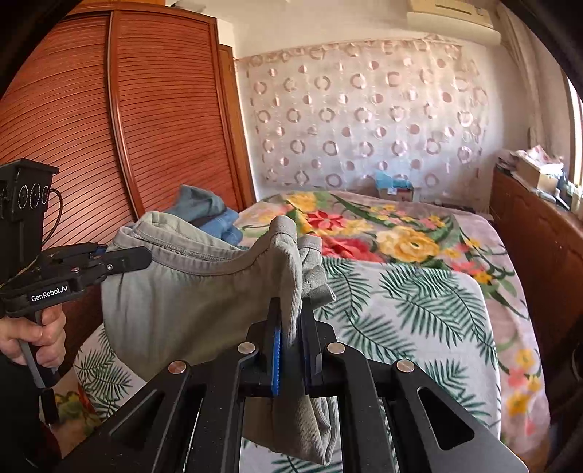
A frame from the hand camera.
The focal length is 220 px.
The 3D distance between the spot at (385,188) and the spot at (300,159) comes to 83 centimetres.
From the lens, the spot at (121,165) is about 66 centimetres away.
The spot at (389,280) lies at a distance from the spot at (121,165) of about 95 centimetres.
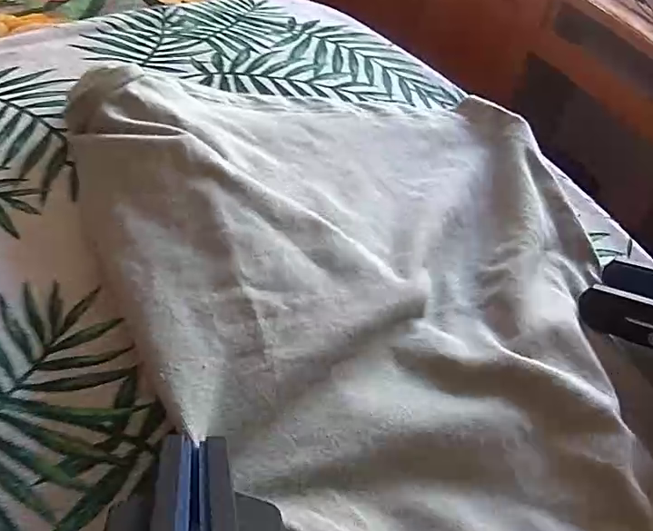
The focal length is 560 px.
The 3D distance between the spot at (244,371) and the spot at (143,488) comes to 4 centimetres.
From the lens, the spot at (143,488) is about 12 centimetres away.
The spot at (371,361) lies at a distance from the spot at (36,78) of about 21 centimetres.
